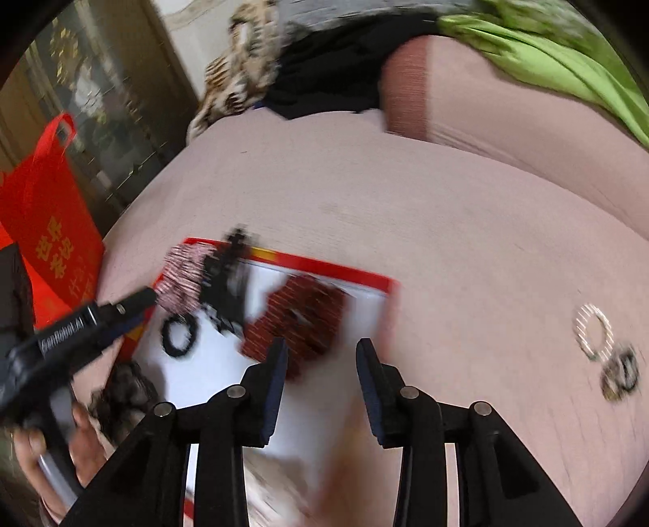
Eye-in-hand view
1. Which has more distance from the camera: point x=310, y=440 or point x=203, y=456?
It would be point x=310, y=440.
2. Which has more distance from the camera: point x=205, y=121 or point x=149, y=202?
It would be point x=205, y=121.
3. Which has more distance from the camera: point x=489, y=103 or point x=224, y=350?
It would be point x=489, y=103.
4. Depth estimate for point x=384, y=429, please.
Close to 6 centimeters.
